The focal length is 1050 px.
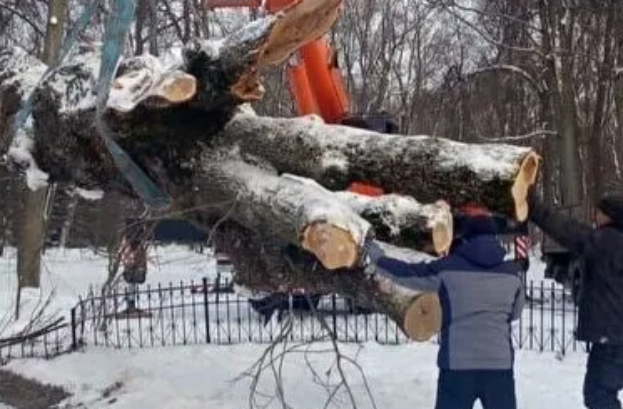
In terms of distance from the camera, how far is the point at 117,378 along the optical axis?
9.43 metres

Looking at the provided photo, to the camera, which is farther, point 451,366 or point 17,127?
point 17,127

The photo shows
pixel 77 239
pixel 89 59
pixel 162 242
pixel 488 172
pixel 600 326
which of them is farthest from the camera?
pixel 77 239

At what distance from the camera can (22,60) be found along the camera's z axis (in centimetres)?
761

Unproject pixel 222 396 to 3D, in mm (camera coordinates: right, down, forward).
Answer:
(-677, 1474, 8173)

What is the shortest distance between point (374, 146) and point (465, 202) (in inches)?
27.0

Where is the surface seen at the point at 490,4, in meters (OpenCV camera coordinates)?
(4.17, -4.68, 24.26)

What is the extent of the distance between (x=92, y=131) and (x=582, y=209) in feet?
52.4

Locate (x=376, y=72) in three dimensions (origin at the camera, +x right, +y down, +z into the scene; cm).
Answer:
(265, -538, 4264)

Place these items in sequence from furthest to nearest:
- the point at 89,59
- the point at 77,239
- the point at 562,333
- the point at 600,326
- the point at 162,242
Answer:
1. the point at 77,239
2. the point at 562,333
3. the point at 162,242
4. the point at 89,59
5. the point at 600,326

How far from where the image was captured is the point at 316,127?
6.14m

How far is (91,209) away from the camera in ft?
114

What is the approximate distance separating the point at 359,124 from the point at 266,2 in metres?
1.70

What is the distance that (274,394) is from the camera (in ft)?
26.8

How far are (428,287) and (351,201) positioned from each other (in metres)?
0.63

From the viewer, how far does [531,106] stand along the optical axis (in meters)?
37.9

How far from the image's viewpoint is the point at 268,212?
5.66m

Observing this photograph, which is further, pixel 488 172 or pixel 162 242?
pixel 162 242

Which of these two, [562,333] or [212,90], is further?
[562,333]

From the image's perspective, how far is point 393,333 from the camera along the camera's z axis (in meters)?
11.5

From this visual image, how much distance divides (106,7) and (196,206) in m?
1.43

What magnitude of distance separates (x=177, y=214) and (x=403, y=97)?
37166mm

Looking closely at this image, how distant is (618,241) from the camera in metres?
6.04
